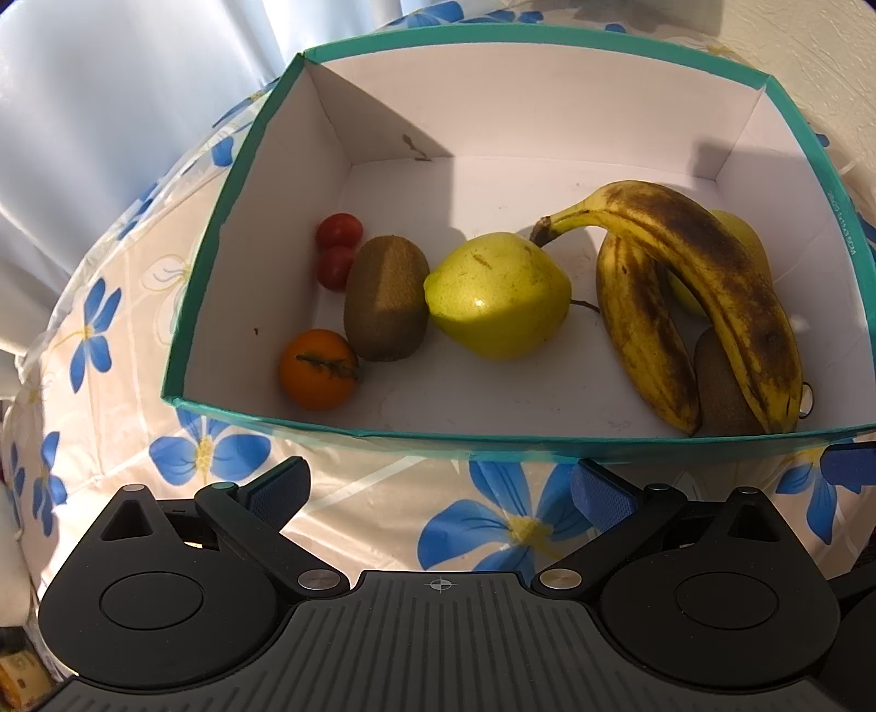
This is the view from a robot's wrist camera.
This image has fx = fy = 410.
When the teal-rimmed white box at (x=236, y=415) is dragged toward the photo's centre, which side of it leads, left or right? right
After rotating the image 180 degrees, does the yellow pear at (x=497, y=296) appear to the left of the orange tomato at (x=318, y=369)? yes
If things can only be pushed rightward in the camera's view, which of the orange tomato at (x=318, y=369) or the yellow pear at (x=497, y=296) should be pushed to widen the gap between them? the yellow pear
